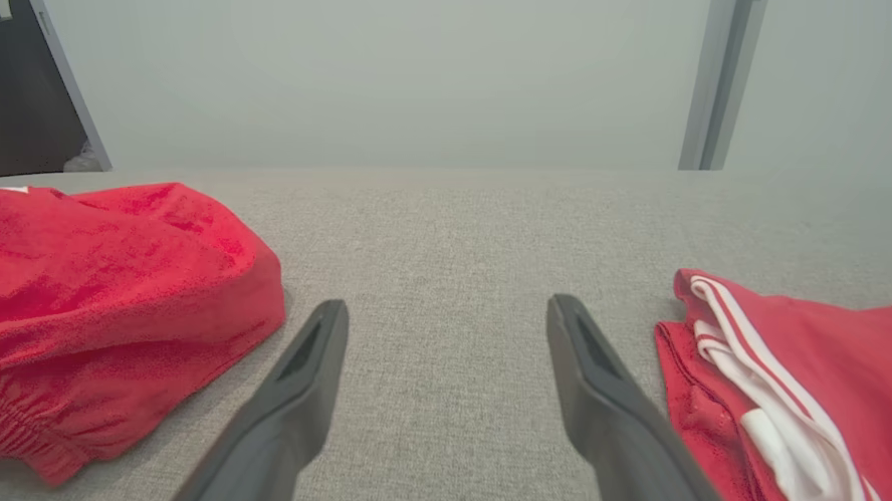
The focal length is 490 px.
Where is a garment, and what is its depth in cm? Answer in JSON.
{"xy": [54, 309], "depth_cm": 17.9}
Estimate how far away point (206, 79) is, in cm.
74.5
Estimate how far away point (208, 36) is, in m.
0.710
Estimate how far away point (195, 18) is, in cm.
69.8
